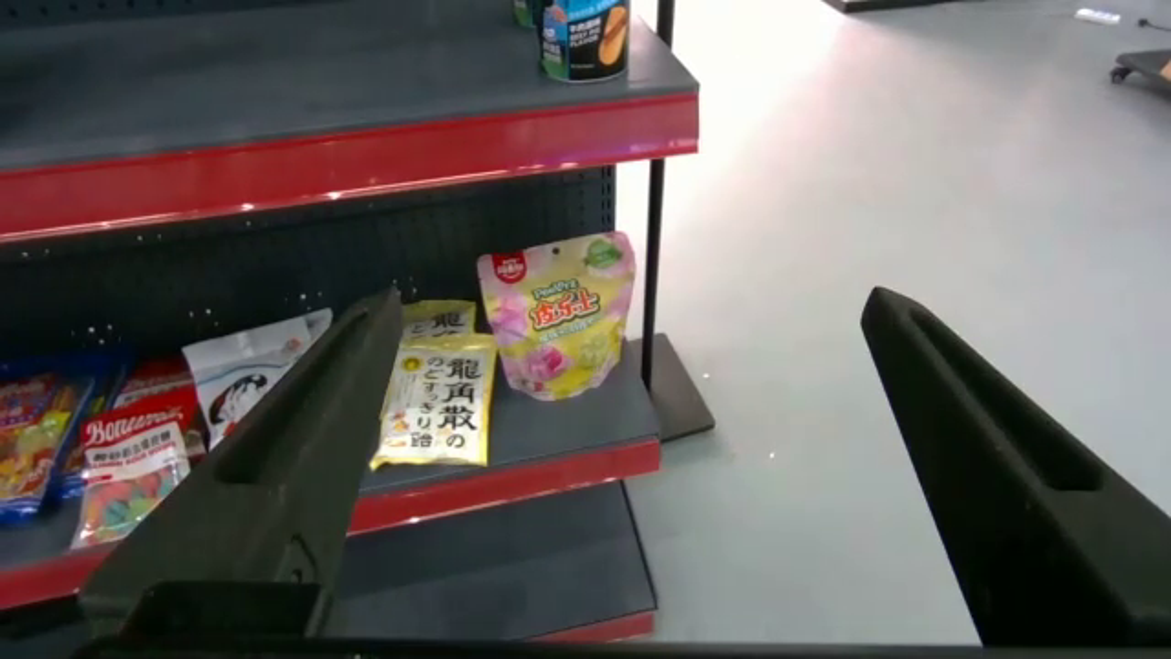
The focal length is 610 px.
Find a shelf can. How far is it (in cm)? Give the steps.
Location: (586, 37)
Endpoints: (540, 41), (628, 41)
Span in pixels = 628 - 540 = 88 px
True span ≈ 6.1 cm
Distance = focal length × true span / span in pixels = 610 × 6.1 / 88 = 42.3 cm
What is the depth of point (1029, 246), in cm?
194.3
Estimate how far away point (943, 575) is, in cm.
121.9
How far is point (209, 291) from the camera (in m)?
0.80
